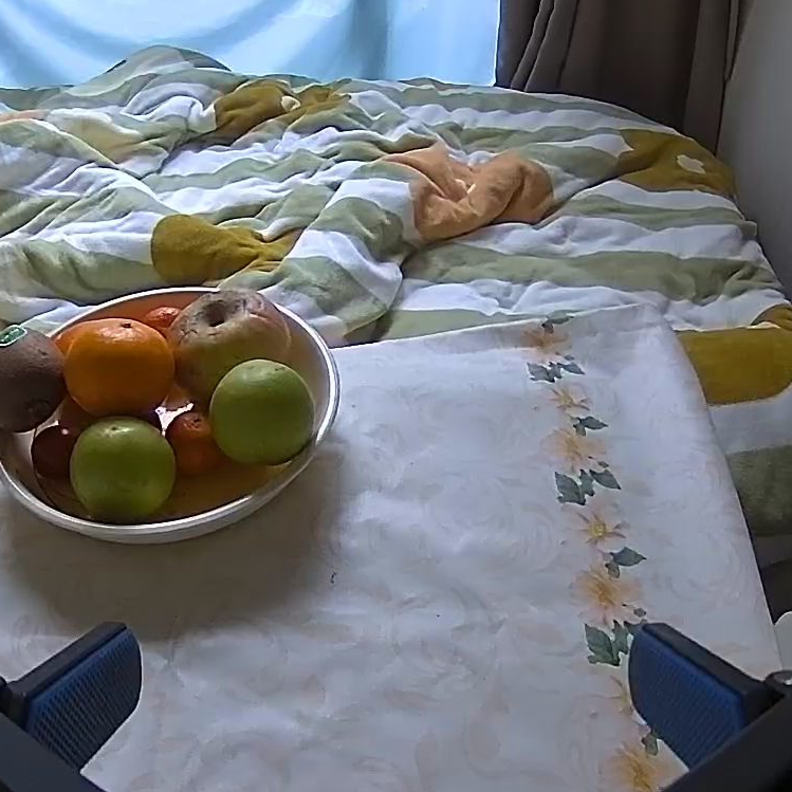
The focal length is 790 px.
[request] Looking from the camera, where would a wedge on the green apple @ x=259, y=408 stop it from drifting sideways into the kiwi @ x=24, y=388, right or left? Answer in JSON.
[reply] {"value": "left"}
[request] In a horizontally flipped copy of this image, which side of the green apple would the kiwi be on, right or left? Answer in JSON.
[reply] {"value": "right"}
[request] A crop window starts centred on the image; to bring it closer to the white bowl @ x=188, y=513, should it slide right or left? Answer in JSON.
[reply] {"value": "left"}
